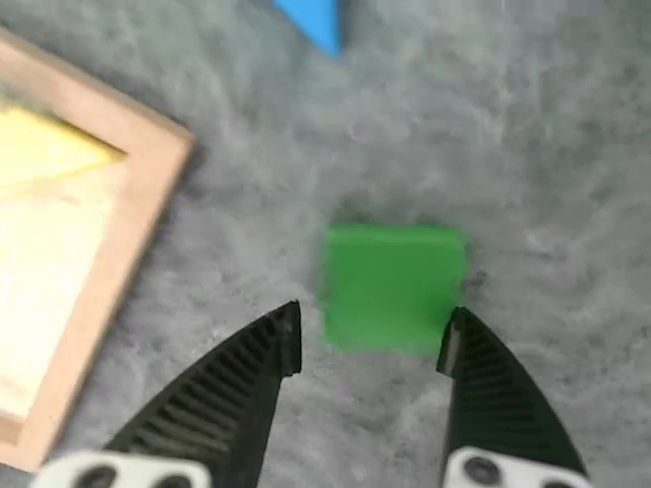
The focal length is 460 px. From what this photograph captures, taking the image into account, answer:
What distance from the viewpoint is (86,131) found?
0.112m

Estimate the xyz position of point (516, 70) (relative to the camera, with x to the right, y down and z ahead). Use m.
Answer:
(0.046, -0.039, 0.108)

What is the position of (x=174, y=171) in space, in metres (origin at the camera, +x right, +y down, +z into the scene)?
(-0.036, -0.017, 0.114)

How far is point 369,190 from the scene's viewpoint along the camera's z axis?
0.395ft

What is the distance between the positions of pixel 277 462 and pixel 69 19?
14.3cm

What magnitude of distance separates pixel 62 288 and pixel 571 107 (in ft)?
0.467

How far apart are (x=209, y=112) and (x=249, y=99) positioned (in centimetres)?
1.1

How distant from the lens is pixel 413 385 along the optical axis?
0.145 metres

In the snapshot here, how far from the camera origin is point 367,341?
12.9 cm

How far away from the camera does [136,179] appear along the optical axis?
11.6 cm

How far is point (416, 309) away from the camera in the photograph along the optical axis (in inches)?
4.93

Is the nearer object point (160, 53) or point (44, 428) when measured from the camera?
point (160, 53)

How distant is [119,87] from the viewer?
0.111m

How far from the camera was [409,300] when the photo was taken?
0.407 feet

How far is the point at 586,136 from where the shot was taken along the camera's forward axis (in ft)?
0.375

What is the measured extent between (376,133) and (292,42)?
0.029m

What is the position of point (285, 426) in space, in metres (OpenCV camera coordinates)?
(-0.012, 0.062, 0.152)

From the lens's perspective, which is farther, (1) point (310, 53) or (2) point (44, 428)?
(2) point (44, 428)

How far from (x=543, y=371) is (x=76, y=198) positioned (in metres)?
0.143

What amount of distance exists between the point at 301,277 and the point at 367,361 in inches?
1.38
